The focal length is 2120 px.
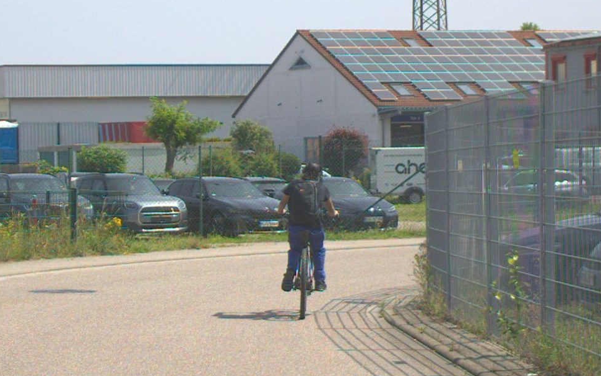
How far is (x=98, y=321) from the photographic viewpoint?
2059cm

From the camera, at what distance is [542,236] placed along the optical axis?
16445mm

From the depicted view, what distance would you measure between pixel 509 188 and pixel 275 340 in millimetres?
2473

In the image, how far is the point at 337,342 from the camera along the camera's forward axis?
731 inches

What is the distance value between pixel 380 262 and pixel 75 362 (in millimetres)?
17504

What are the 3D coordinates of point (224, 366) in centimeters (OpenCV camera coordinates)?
(-57, 135, 1611)

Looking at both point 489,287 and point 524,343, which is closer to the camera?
point 524,343

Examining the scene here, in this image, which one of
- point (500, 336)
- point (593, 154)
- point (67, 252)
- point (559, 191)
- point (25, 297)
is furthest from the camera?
point (67, 252)

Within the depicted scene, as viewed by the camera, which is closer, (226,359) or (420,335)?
(226,359)

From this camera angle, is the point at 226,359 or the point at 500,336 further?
the point at 500,336

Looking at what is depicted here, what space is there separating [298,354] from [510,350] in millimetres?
1722

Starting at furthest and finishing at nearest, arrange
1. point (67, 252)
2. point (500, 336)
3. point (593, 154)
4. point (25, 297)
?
point (67, 252), point (25, 297), point (500, 336), point (593, 154)

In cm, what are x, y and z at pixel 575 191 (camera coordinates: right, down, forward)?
(197, 2, 1532)

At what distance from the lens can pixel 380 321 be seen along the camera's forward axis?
21288mm

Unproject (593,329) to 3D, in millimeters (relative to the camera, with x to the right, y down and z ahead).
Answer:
(2000, 957, 14627)

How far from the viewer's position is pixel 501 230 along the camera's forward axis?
18.3 metres

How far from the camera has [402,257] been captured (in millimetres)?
34633

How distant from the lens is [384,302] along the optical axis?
956 inches

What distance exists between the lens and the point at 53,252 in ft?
108

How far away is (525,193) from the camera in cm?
1730

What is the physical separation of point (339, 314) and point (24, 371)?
7.27 m

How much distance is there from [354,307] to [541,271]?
6.97 meters

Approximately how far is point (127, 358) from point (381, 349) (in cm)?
237
